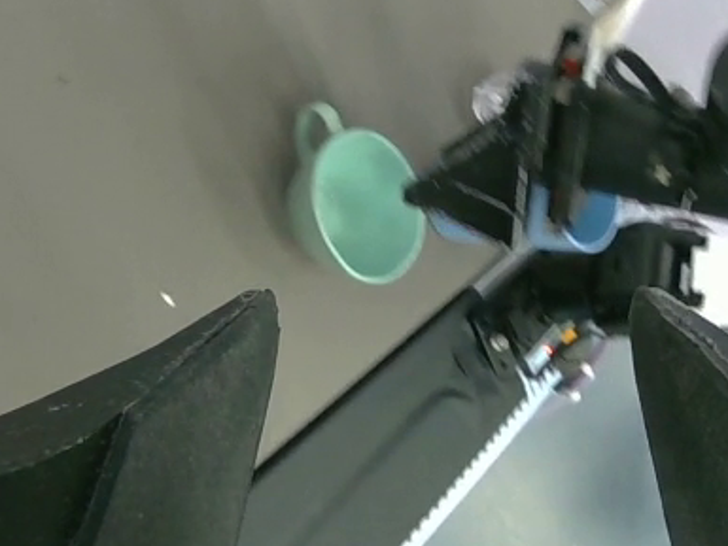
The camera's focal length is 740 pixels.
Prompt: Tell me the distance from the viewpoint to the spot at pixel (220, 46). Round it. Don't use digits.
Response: forty-six centimetres

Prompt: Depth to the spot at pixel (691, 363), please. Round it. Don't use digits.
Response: eleven centimetres

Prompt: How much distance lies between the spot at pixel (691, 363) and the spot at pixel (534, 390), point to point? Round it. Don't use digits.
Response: fifty-six centimetres

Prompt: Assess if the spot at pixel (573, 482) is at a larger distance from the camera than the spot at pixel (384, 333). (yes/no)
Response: yes

